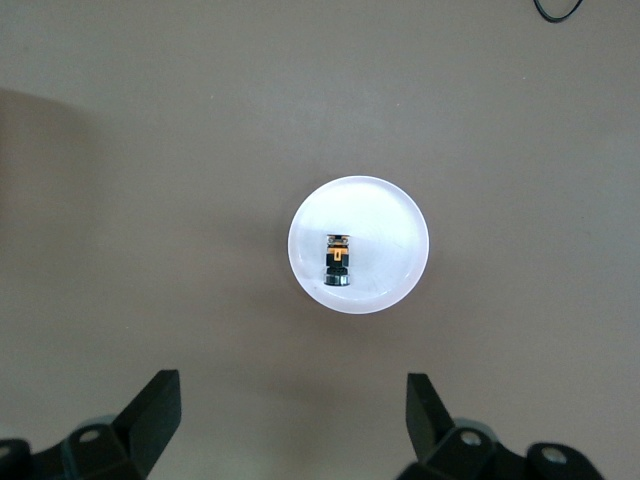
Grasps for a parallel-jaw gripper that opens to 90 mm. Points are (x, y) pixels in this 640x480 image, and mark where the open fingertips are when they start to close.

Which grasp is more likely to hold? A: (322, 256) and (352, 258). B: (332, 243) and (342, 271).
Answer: A

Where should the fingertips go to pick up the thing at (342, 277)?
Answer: [[319, 256], [356, 256]]

